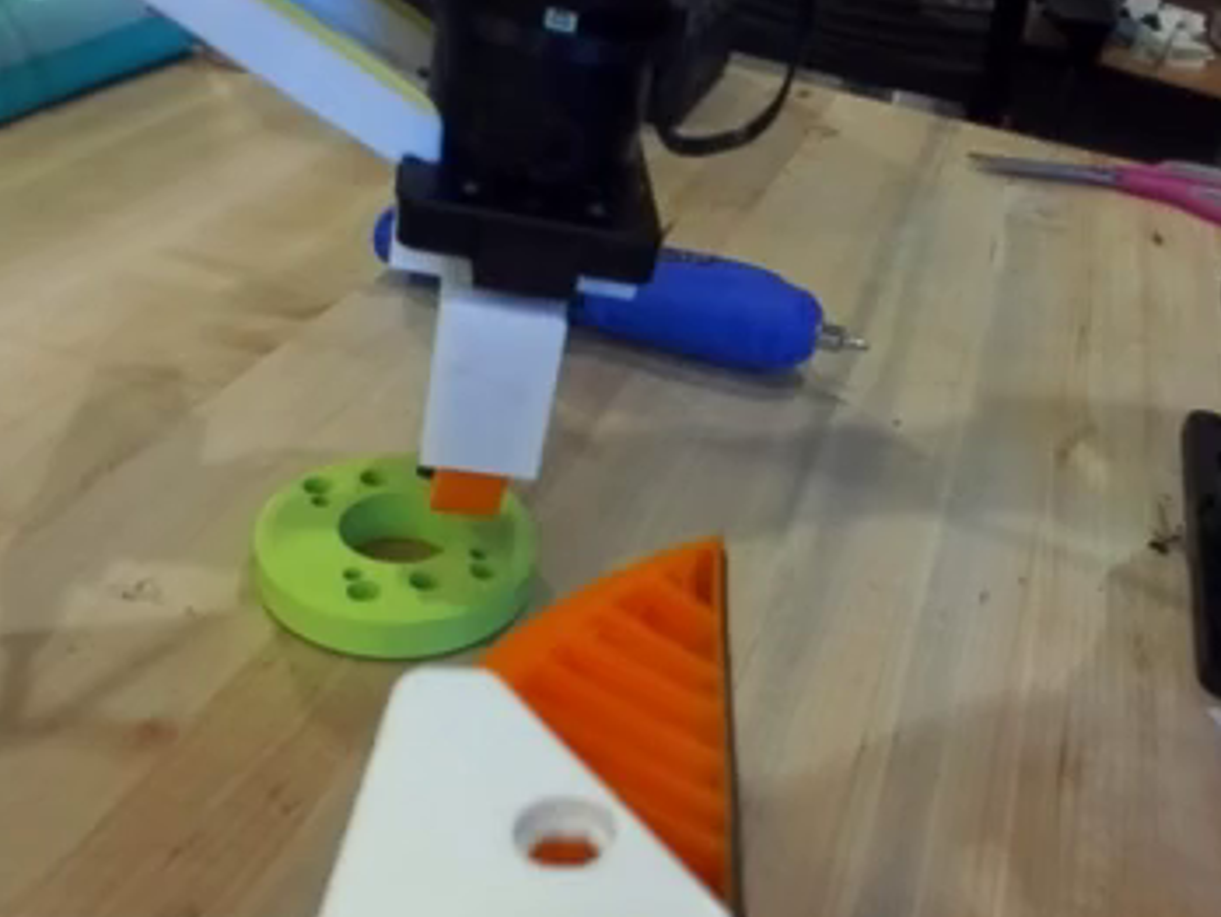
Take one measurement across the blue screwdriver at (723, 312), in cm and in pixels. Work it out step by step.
True size ≈ 4.4 cm
Opposite edges: (711, 361), (736, 262)
Size in the image = sqrt((736 - 711)^2 + (361 - 262)^2) = 102 px
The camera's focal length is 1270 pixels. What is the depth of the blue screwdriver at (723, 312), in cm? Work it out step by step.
Depth = focal length * true size / size in the image = 1270 * 4.4 / 102 = 54.8 cm
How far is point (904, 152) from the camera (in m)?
0.873
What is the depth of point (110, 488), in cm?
43.7
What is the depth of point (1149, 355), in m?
0.659
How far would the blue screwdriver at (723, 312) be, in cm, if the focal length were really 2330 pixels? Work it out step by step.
Depth = focal length * true size / size in the image = 2330 * 4.4 / 102 = 100.5 cm
